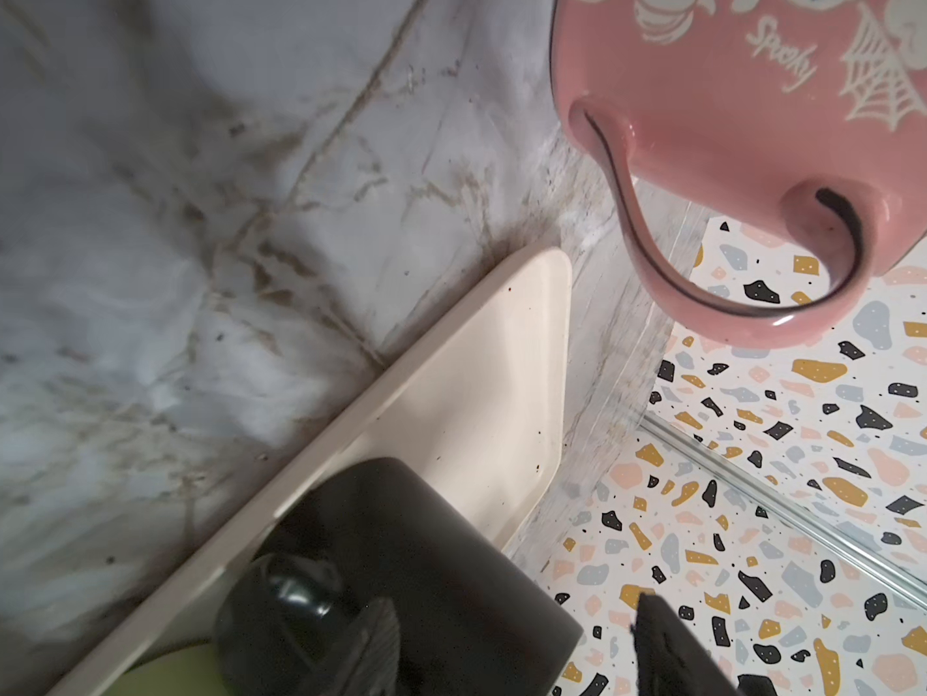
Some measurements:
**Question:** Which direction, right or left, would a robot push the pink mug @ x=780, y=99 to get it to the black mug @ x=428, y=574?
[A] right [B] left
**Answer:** B

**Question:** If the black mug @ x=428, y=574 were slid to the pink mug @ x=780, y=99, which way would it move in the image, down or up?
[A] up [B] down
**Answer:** A

